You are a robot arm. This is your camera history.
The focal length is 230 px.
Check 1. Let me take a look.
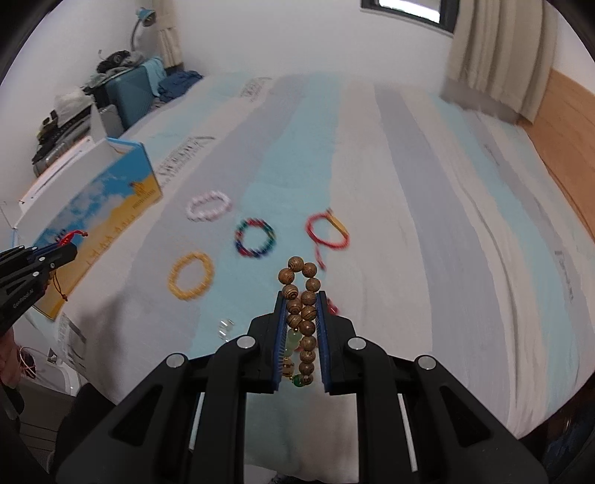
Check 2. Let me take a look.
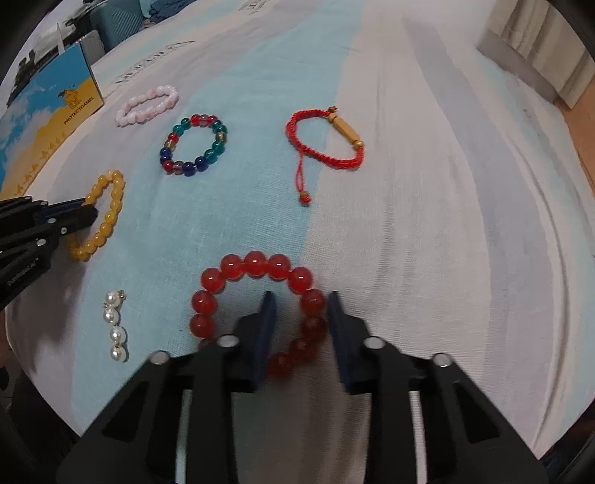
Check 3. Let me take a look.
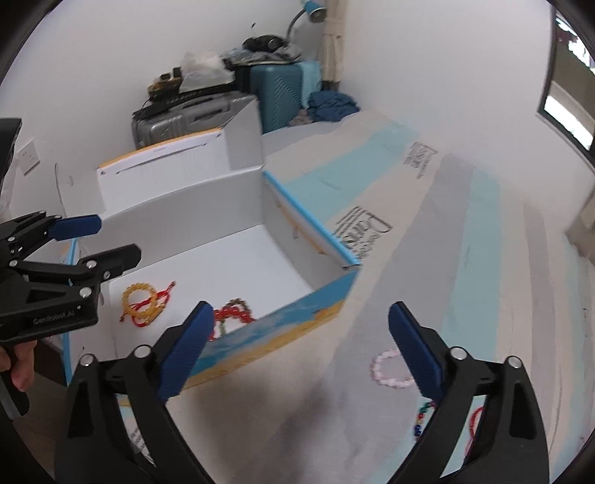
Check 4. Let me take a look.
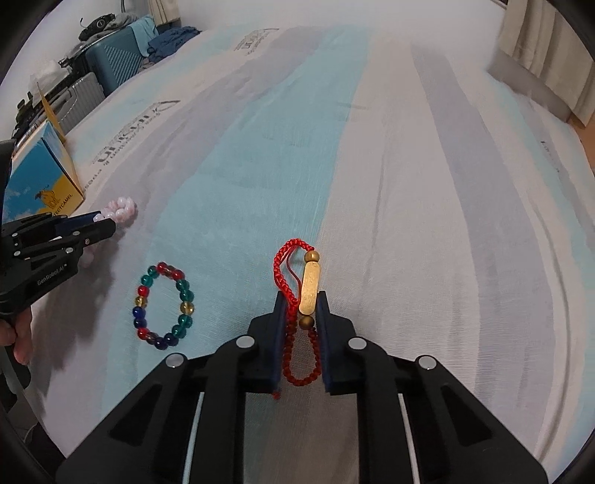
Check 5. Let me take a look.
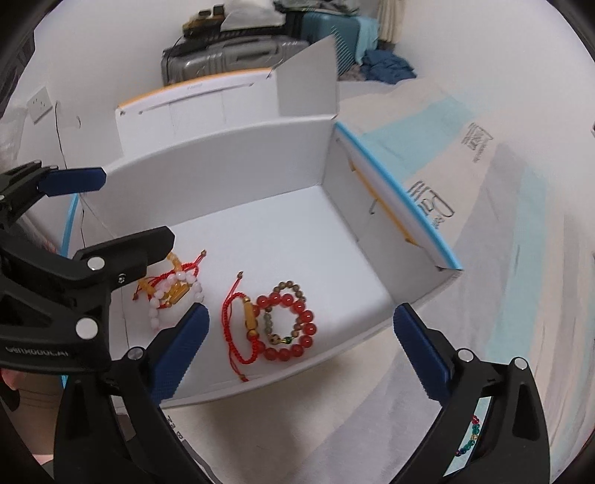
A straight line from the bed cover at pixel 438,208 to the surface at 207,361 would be 18 inches long.
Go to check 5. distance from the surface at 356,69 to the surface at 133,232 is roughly 37 inches
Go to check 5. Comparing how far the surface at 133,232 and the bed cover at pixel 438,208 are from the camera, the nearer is the surface at 133,232.
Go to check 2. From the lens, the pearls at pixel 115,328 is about 4 inches away.
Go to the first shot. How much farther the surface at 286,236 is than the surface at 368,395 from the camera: 11 inches.
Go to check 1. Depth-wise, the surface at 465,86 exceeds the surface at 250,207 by 16 inches.
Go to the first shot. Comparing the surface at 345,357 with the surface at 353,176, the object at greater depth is the surface at 353,176.
